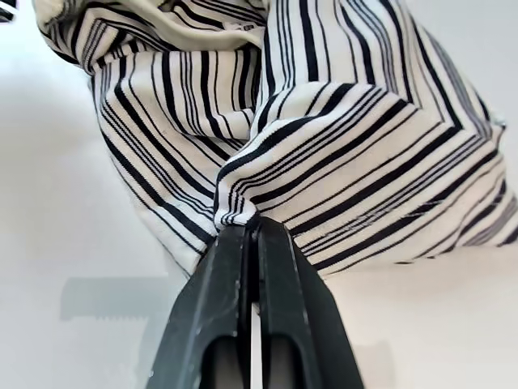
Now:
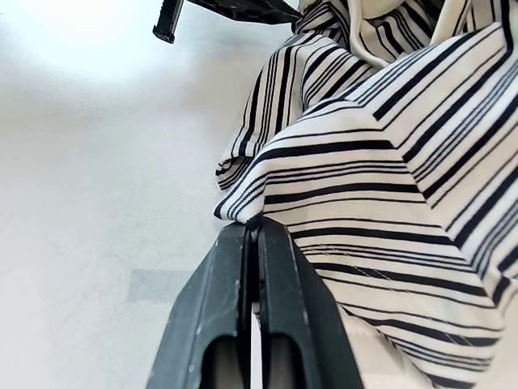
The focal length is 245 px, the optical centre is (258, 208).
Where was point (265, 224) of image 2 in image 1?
on the gripper
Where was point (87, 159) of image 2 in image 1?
out of view
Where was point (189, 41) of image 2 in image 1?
out of view
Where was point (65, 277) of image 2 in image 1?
out of view
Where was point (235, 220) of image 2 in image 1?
on the gripper
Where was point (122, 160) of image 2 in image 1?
out of view
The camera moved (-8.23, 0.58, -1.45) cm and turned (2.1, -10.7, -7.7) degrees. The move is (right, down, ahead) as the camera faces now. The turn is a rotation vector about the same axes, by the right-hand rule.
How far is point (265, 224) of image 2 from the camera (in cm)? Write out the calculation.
Match in image 1: it moves with the camera, so can't triangulate
Depth by eye ≈ 8.5 cm
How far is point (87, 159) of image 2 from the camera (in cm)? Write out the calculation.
Match in image 1: out of view, so can't triangulate
Depth by eye ≈ 16.6 cm
